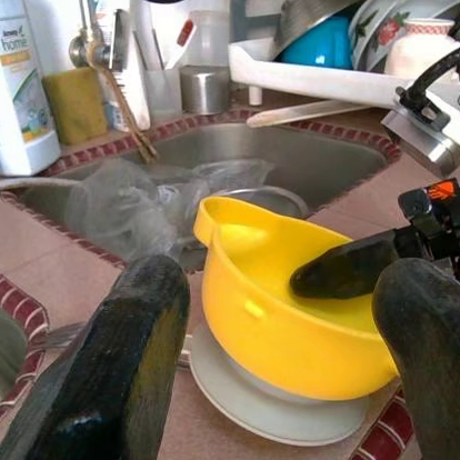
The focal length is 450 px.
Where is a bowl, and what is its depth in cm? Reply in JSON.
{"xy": [313, 348], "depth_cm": 18.0}
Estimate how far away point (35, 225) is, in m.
0.411
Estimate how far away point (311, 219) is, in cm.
40.0
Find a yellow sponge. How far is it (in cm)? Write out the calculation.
Position in the image: (73, 92)
Opposite edges: (67, 71), (87, 139)
Span in the image = √((87 − 67)² + (139 − 71)²) = 71 px
Real span ≈ 8.9 cm
Distance from the camera = focal length × real span / span in the image = 450 × 8.9 / 71 = 56.4 cm
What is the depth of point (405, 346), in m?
0.090
